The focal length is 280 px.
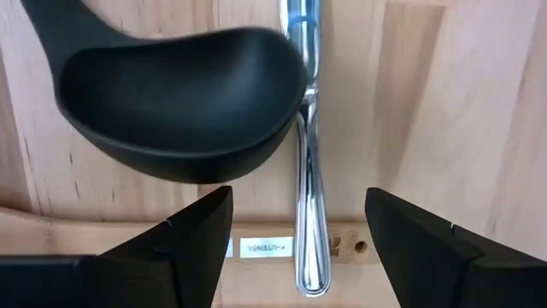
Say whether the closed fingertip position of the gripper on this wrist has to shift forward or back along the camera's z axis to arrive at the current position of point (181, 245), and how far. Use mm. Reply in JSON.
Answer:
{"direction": "back", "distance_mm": 47}

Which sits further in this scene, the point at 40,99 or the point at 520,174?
the point at 520,174

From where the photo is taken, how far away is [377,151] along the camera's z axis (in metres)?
0.156

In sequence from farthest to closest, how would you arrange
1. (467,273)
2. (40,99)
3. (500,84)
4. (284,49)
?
(500,84) → (40,99) → (284,49) → (467,273)

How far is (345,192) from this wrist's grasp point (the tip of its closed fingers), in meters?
0.059

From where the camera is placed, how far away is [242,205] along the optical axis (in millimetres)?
156

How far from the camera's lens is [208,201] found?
9.1cm

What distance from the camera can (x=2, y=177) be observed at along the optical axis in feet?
0.457

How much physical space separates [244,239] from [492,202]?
0.156 m

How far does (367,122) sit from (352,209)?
5.1 cm

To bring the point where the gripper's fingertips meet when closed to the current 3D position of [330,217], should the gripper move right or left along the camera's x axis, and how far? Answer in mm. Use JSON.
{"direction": "right", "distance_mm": 22}

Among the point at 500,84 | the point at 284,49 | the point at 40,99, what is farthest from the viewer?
the point at 500,84

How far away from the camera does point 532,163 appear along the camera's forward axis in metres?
0.168

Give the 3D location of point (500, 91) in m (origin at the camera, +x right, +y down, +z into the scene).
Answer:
(0.128, -0.036, 0.155)

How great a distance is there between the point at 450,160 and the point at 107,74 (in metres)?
0.185

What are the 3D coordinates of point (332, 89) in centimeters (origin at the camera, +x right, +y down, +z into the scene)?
(3.0, -3.5, 14.5)

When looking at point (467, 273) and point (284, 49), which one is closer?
point (467, 273)

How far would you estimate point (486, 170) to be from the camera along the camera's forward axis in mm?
166

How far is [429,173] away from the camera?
16.3cm

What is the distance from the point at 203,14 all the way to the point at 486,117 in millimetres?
165

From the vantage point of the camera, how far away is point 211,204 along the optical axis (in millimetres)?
88

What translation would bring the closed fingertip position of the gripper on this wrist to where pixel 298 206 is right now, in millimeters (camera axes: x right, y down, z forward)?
(3, 8, 42)

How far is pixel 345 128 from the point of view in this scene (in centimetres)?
15.1

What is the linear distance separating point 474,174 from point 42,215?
9.74 inches

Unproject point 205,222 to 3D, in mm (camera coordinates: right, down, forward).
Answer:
(-19, 18, 76)

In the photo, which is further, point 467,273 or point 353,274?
point 353,274

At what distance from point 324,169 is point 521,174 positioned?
126 mm
